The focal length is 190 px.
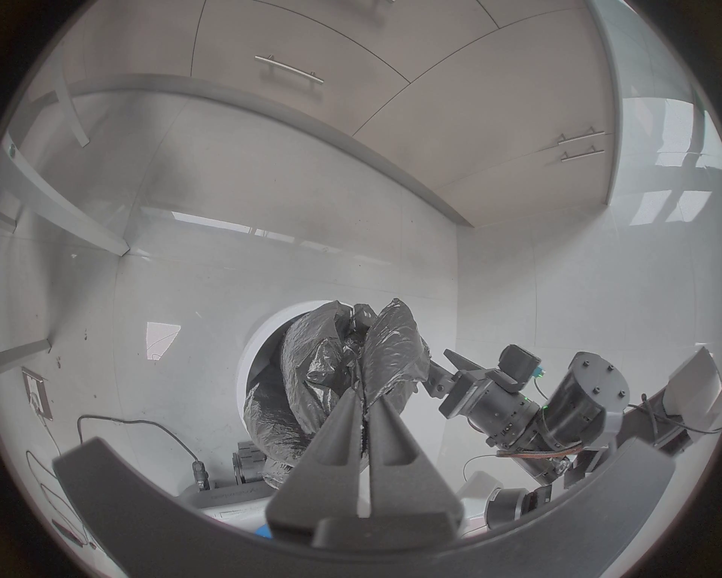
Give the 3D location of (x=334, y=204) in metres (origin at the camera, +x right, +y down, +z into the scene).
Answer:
(-0.080, -0.253, 0.551)

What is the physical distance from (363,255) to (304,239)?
19.7 cm

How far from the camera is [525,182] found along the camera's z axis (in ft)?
1.644

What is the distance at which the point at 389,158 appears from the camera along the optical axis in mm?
537

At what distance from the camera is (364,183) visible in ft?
2.052

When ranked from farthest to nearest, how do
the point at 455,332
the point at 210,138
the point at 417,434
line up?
the point at 455,332, the point at 417,434, the point at 210,138

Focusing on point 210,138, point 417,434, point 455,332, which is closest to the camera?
point 210,138

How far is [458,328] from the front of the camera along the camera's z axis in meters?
0.952

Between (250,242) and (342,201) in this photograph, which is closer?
(250,242)

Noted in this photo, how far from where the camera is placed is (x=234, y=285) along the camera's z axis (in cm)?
38.7

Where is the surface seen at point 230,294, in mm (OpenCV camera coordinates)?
(-287, 12, 380)

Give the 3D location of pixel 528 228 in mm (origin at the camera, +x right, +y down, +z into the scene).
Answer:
(767, -279, 696)

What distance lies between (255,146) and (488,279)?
1061 millimetres

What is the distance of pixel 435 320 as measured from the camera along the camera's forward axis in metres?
0.840

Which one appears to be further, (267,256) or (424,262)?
(424,262)

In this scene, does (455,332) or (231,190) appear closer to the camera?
(231,190)

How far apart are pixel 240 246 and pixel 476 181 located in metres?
0.766

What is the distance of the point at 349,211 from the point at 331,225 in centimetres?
8.4

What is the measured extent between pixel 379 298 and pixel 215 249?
48.8cm

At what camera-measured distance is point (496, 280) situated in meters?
0.818

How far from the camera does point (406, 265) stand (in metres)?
0.729

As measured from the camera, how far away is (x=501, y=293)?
2.598 feet

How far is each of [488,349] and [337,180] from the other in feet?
3.148
